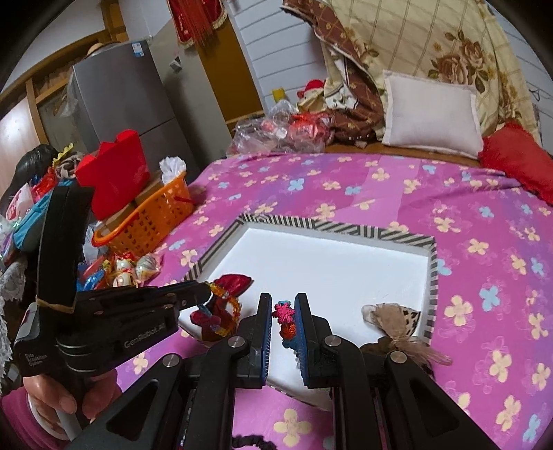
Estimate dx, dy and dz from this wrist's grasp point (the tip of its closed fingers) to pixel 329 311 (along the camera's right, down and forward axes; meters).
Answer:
(0.059, 0.041, 0.110)

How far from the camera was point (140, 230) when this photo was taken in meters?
0.445

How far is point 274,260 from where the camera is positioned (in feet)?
1.079

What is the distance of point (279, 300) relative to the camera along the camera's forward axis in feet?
0.895

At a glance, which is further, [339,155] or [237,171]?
[237,171]

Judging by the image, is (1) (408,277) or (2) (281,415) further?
(1) (408,277)

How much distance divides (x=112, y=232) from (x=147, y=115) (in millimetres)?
1045

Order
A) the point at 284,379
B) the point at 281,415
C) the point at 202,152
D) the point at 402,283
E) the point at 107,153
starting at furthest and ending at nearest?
the point at 202,152 > the point at 107,153 > the point at 402,283 > the point at 284,379 > the point at 281,415

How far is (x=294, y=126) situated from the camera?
2.528 feet

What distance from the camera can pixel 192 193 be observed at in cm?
63.7

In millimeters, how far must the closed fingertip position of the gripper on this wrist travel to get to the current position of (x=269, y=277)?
178

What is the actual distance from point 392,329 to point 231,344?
155 millimetres

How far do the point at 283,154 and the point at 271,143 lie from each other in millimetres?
103

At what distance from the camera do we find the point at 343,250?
0.986ft

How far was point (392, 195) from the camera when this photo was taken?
0.357 meters

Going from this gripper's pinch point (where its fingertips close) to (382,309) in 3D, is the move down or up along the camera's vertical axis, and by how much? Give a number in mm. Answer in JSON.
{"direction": "down", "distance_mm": 28}

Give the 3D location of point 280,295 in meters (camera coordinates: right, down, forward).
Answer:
(0.003, 0.065, 0.277)

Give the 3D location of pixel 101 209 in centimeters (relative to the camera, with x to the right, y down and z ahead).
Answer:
(-43.9, -9.1, 38.9)

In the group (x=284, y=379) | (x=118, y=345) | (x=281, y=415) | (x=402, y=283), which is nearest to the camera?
(x=118, y=345)

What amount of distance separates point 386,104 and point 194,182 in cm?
80.5

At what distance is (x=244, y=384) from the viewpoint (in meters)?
0.065

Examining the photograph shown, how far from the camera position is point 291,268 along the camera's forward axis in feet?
1.003

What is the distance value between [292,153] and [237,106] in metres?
0.748

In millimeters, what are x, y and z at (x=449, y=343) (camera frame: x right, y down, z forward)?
(185, 105, 156)

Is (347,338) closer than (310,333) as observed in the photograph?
No

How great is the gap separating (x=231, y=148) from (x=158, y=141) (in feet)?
1.805

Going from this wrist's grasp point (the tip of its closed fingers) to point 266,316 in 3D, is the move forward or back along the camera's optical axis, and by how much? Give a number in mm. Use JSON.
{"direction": "back", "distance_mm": 33}
